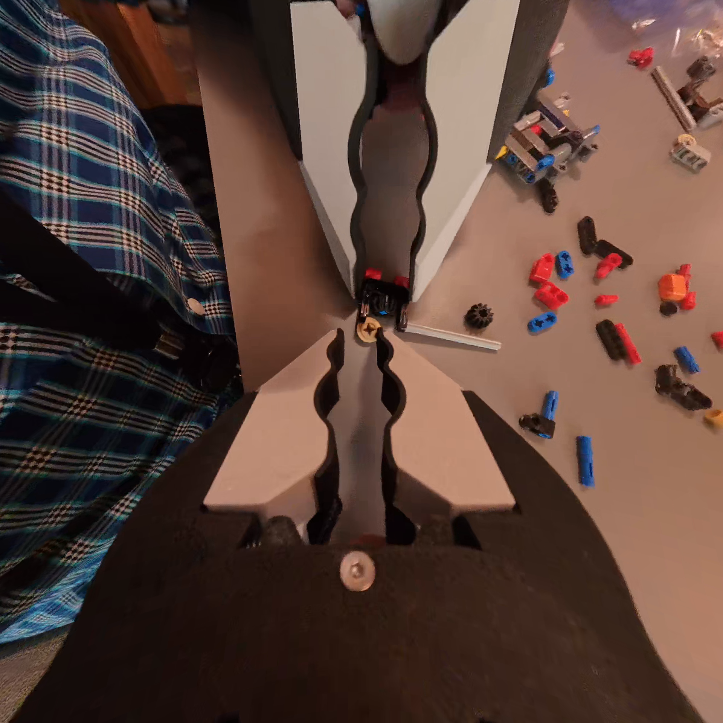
How far back from the lens is the partly built grey model at pixel x=543, y=148?
(A) 280 millimetres
(B) 119 millimetres
(C) 183 millimetres
Answer:
(C) 183 millimetres
How far back from the lens is the loose black gear at pixel x=478, y=315?
(A) 158 millimetres
(B) 75 millimetres
(C) 35 millimetres
Answer:
(A) 158 millimetres
How far back from the lens is the small tan bush at pixel x=368, y=330?
(A) 158 millimetres
(B) 64 millimetres
(C) 41 millimetres
(D) 101 millimetres
Answer:
(A) 158 millimetres
How far back from the lens is the surface at x=11, y=32?
(A) 184 millimetres
(B) 119 millimetres
(C) 78 millimetres
(D) 50 millimetres
Answer:
(B) 119 millimetres
How far back from the lens is the surface at x=713, y=344?
(A) 83 millimetres
(B) 18 millimetres
(C) 176 millimetres
(D) 39 millimetres
Answer:
(C) 176 millimetres
